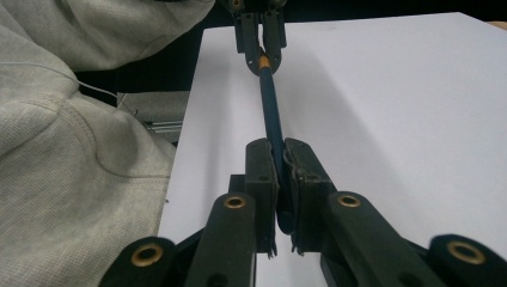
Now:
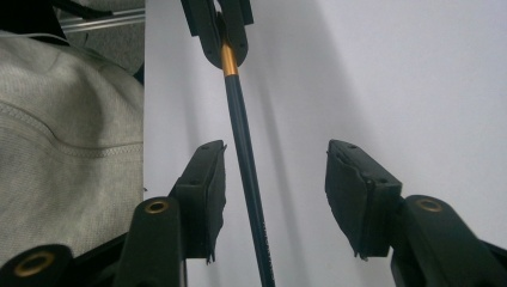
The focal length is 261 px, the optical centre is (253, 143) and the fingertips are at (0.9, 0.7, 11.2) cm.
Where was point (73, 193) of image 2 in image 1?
[93, 207]
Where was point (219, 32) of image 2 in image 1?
[260, 46]
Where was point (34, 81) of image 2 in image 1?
[97, 109]
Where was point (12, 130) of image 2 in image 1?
[72, 127]
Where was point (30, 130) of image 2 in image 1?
[84, 134]
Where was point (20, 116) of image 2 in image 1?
[81, 122]
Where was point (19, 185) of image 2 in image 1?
[56, 177]
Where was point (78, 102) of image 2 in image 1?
[121, 138]
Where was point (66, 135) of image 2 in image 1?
[104, 157]
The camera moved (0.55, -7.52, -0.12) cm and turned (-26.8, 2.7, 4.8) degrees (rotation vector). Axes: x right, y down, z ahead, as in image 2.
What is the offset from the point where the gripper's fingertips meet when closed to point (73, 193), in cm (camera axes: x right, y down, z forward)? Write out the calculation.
Match in image 1: (93, 207)
Lens distortion: small
With the camera's turn undone = (93, 207) rotated by (26.8, -2.7, -4.8) degrees = (79, 97)
Shift in y = 97 − 193 = -96 px
Pixels from centre = 97 − 143 = -46 px
Depth = (focal length × move down − pixels from centre × move ahead) ÷ shift = (261 × (-7.52) − (-46) × (-0.12)) ÷ (-96) = (-1962.72 − 5.52) ÷ (-96) = -1968.24 ÷ (-96) = 20.5 cm
Right of the camera ≈ -14.3 cm
Down from the camera ≈ 4.0 cm
Offset = (right, down, depth) − fingertips = (-14.3, 4.0, 20.5) − (0.9, 0.7, 11.2) = (-15.2, 3.3, 9.3) cm
Between the fingers? no
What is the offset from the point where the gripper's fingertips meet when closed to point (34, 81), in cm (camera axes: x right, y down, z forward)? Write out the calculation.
Match in image 1: (97, 109)
Lens distortion: small
With the camera's turn undone = (97, 109) rotated by (26.8, -2.7, -4.8) degrees = (39, -20)
Shift in y = -20 − 81 = -101 px
Pixels from centre = -20 − 143 = -163 px
Depth = (focal length × move down − pixels from centre × move ahead) ÷ shift = (261 × (-7.52) − (-163) × (-0.12)) ÷ (-101) = (-1962.72 − 19.56) ÷ (-101) = -1982.28 ÷ (-101) = 19.6 cm
Right of the camera ≈ -16.6 cm
Down from the camera ≈ -4.7 cm
Offset = (right, down, depth) − fingertips = (-16.6, -4.7, 19.6) − (0.9, 0.7, 11.2) = (-17.5, -5.4, 8.4) cm
Between the fingers? no
